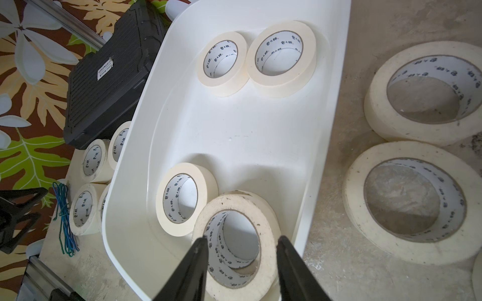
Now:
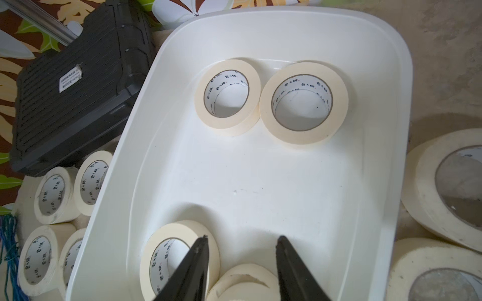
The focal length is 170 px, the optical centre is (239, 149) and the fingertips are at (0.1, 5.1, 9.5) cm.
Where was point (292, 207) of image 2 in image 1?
[276, 142]
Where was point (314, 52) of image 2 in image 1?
[287, 13]
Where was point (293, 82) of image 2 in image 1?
[273, 41]
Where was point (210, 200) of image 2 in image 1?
[211, 148]
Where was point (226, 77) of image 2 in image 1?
[221, 49]
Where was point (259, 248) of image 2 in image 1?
[250, 179]
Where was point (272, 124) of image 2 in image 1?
[256, 75]
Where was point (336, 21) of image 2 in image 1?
out of view
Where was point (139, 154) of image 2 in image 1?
[154, 114]
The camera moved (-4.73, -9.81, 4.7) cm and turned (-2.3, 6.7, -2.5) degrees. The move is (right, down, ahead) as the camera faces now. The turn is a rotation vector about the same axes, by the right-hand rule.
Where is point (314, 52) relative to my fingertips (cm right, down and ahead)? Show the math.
Same point in image 1: (287, 13)
Lens distortion: small, but non-square pixels can throw off triangulation
Estimated depth ≈ 24.3 cm
Right of the camera ≈ 10.8 cm
Down from the camera ≈ -13.0 cm
From the fingertips = (right, down, depth) − fingertips = (10.8, -13.0, 24.3) − (0.1, 5.1, 9.5) = (10.7, -18.1, 14.8) cm
If I closed now, would that point be between the fingertips? no
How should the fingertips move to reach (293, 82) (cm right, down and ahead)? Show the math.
Same point in image 1: (273, 41)
Lens distortion: small, but non-square pixels can throw off triangulation
Estimated depth ≈ 26.0 cm
Right of the camera ≈ 8.2 cm
Down from the camera ≈ -9.6 cm
From the fingertips = (right, down, depth) − fingertips = (8.2, -9.6, 26.0) − (0.1, 5.1, 9.5) = (8.1, -14.7, 16.5) cm
If I closed now, would that point be between the fingertips? no
